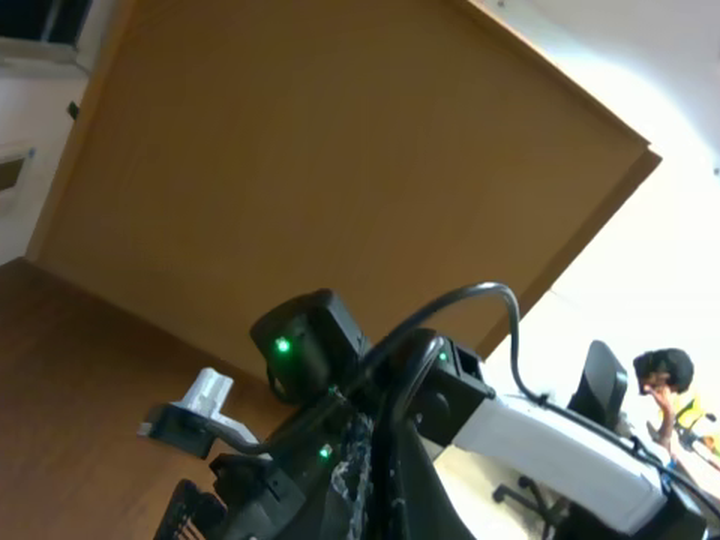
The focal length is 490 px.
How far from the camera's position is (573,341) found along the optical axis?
9.116 ft

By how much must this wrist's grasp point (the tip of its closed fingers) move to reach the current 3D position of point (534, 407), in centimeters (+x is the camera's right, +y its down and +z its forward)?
(13.2, 7.4, 27.9)

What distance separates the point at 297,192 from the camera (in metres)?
0.871

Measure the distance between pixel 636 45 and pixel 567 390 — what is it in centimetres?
193.3

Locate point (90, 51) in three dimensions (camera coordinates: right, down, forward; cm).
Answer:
(-44.0, -35.8, 82.1)

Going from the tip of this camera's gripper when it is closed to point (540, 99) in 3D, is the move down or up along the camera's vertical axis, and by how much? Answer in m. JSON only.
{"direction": "up", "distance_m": 0.311}

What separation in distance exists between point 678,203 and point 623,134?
2133 mm

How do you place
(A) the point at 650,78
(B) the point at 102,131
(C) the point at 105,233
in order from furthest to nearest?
(A) the point at 650,78 > (C) the point at 105,233 > (B) the point at 102,131

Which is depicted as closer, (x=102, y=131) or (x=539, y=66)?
(x=539, y=66)

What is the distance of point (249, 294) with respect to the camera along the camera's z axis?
3.110 feet

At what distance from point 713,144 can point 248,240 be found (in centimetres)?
257.1

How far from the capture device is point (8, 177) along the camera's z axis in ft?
2.446

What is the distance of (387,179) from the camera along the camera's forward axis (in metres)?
0.848

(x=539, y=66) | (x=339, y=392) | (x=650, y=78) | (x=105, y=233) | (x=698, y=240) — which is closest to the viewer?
(x=339, y=392)

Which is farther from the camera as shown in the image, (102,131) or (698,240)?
(698,240)

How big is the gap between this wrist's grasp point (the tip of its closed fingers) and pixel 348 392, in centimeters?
27.4

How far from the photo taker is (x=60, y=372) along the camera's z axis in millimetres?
768

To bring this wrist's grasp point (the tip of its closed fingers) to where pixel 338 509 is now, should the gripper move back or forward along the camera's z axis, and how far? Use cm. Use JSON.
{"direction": "back", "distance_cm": 3.4}

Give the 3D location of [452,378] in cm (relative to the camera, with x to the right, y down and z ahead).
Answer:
(6.6, 7.8, 34.4)

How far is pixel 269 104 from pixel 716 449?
3.198 meters

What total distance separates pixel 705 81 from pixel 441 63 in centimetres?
227.7

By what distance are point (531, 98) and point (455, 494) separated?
91.35 inches

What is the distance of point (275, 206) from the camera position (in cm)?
88.2

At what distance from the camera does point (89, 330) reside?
2.874 ft

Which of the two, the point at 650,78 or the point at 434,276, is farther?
the point at 650,78

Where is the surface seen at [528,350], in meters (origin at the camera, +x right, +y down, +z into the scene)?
(1.000, 0.475, 2.824)

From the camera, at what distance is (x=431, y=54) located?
2.535ft
